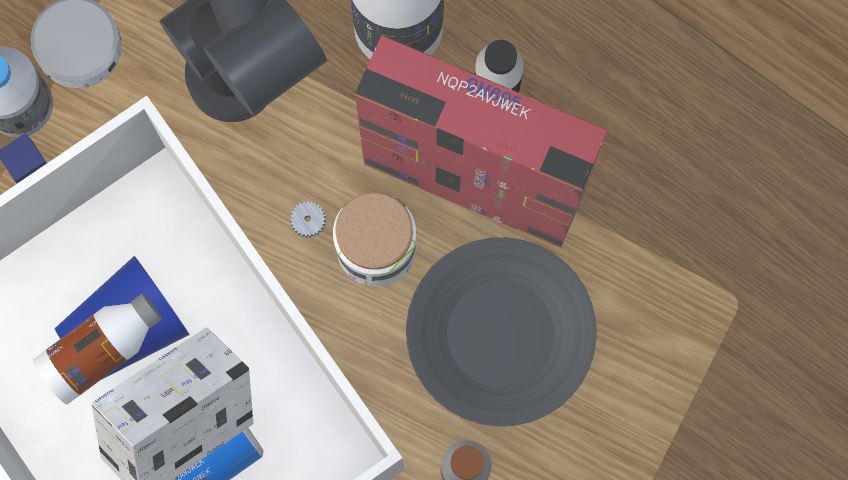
<question>please estimate depth for the gear located at column 303, row 214</question>
<answer>2.15 m</answer>
<question>Please compute the straight-line distance between the box located at column 174, row 410 and the bottle located at column 96, row 347.</question>
<answer>0.11 m</answer>
<question>Judging from the image, how far is the gear located at column 303, row 214 from the spot at pixel column 545, row 297?</question>
<answer>0.25 m</answer>
<question>What distance is the box located at column 174, row 410 from the camera at?</question>
<answer>1.94 m</answer>
<question>What distance is the bottle located at column 96, row 347 from the camera at?</question>
<answer>2.00 m</answer>
<question>Depth estimate for the can located at column 76, row 42, please.</question>
<answer>2.15 m</answer>
<question>Let me know the depth of the spot at pixel column 0, row 17.</question>
<answer>2.19 m</answer>
<question>Is the spot at pixel column 297, row 440 at less than 1 m from the camera? Reply YES or NO.</question>
<answer>NO</answer>
